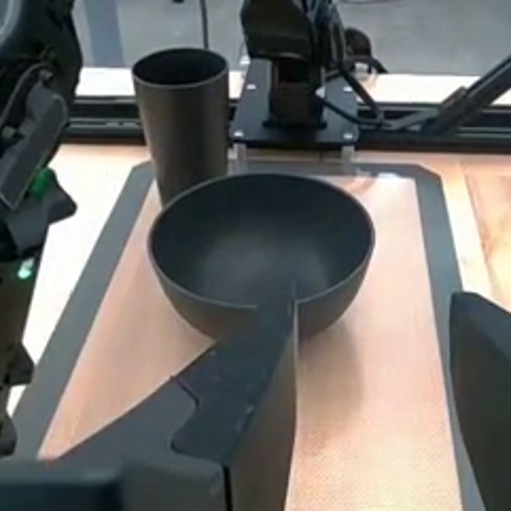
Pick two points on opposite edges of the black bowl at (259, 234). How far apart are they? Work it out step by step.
Physical size ~ 14.5 cm
Edges: (151, 256), (369, 256)
Apparent size = 369 - 151 = 218 px
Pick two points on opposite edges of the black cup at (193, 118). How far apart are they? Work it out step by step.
Physical size ~ 6.6 cm
Edges: (146, 131), (228, 110)
Apparent size = sqrt((228 - 146)**2 + (131 - 110)**2) = 85 px
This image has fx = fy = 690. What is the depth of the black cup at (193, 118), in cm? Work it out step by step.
Depth = focal length * physical size / apparent size = 690 * 6.6 / 85 = 53.6 cm
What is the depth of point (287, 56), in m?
0.638
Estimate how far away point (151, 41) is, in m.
3.007
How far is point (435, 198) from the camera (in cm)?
62.7
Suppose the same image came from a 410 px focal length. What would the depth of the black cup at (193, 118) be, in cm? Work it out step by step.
Depth = focal length * physical size / apparent size = 410 * 6.6 / 85 = 31.8 cm
